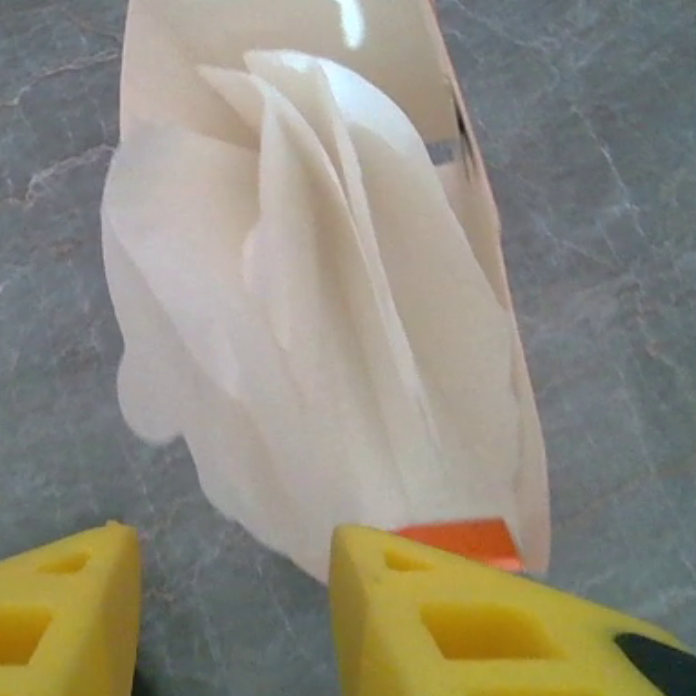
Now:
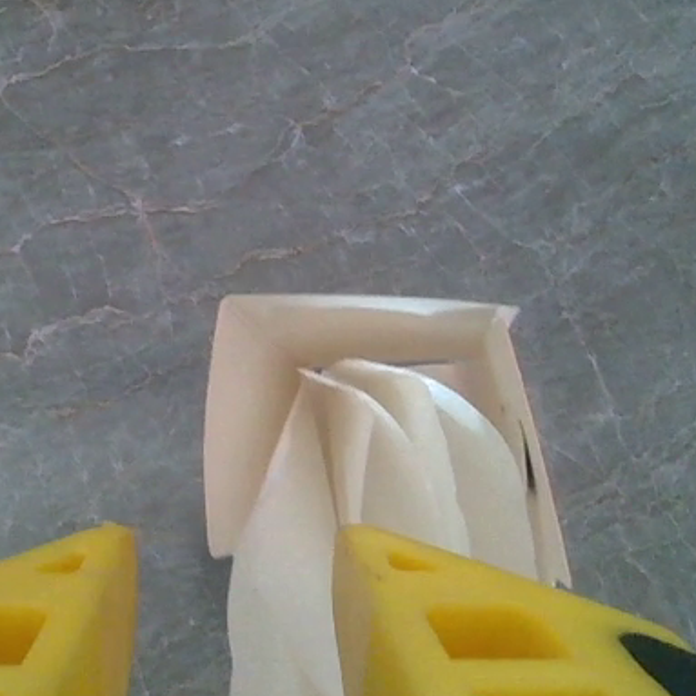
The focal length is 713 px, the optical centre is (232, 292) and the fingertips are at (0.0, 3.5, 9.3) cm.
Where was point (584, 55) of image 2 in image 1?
out of view
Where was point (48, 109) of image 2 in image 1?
out of view
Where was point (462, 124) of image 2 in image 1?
out of view
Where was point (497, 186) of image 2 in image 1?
out of view
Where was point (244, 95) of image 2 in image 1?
out of view
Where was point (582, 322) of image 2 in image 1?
[592, 115]
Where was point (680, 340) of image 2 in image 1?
out of view
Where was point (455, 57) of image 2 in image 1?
out of view
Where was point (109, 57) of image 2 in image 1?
out of view
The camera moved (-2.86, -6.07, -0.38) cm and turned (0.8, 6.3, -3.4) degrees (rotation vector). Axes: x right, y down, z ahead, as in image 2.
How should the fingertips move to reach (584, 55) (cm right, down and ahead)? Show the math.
Match in image 1: out of view, so can't triangulate
Estimated depth ≈ 28.1 cm
Right of the camera = (x - centre x) · depth / focal length = (584 - 232) · 28.1 / 713 = 13.9 cm
Down from the camera = (y - centre y) · depth / focal length = (55 - 292) · 28.1 / 713 = -9.3 cm
Offset = (right, down, depth) - fingertips = (13.9, -9.3, 28.1) - (0.0, 3.5, 9.3) = (13.9, -12.8, 18.8) cm
Would the fingertips close on that exact spot? no
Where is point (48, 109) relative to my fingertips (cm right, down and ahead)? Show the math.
Match in image 1: out of view, so can't triangulate
Estimated depth ≈ 28.9 cm
Right of the camera = (x - centre x) · depth / focal length = (48 - 232) · 28.9 / 713 = -7.5 cm
Down from the camera = (y - centre y) · depth / focal length = (109 - 292) · 28.9 / 713 = -7.4 cm
Offset = (right, down, depth) - fingertips = (-7.5, -7.4, 28.9) - (0.0, 3.5, 9.3) = (-7.5, -10.9, 19.6) cm
Would the fingertips close on that exact spot? no
